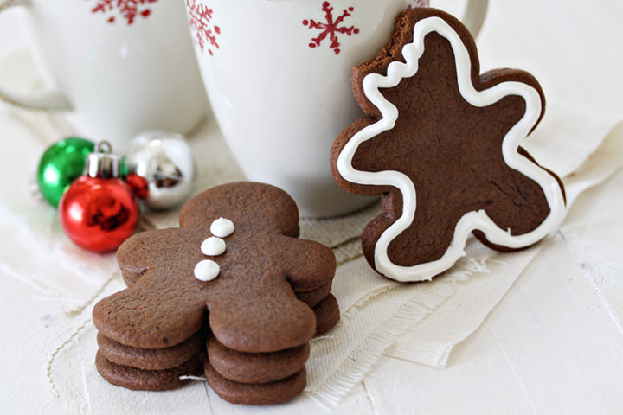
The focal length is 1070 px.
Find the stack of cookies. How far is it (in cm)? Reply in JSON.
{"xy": [219, 300], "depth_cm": 32.6}
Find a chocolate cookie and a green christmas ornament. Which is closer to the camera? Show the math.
Chocolate cookie: at (445, 150), depth: about 36.2 cm
Green christmas ornament: at (61, 167), depth: about 41.4 cm
Depths: 36.2 < 41.4
Closer: chocolate cookie
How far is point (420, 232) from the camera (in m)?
0.362
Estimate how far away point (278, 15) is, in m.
0.346
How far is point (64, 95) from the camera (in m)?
0.447
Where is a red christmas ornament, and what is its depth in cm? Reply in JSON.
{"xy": [99, 205], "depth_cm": 38.7}
